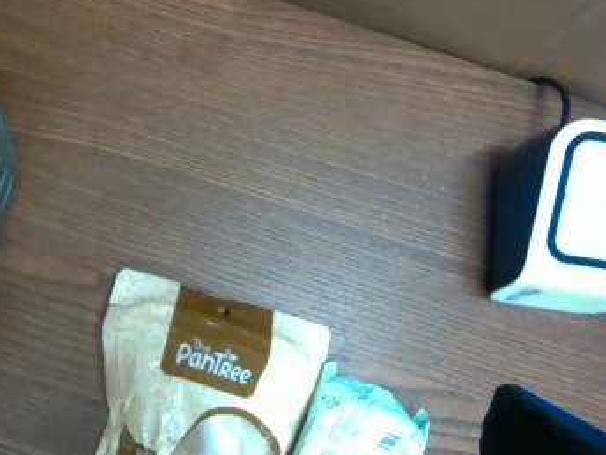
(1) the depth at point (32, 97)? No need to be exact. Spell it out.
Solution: Four hundred one millimetres
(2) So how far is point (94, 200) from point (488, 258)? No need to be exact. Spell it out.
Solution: Two hundred ninety-seven millimetres
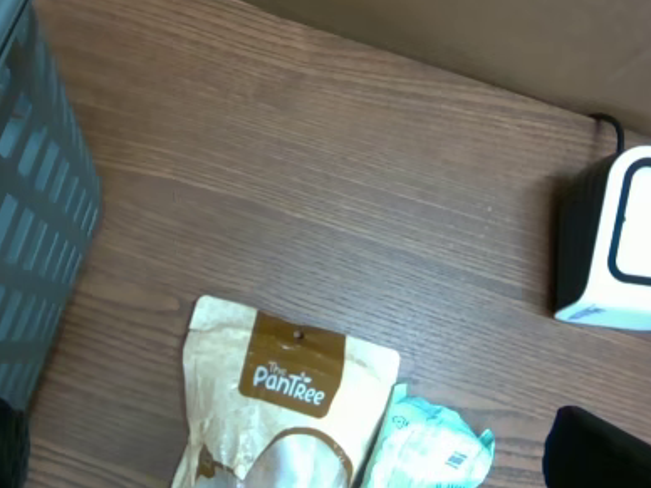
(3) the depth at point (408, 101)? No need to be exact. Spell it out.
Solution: Four hundred sixty millimetres
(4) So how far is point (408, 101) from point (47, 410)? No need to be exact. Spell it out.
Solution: Three hundred sixty-six millimetres
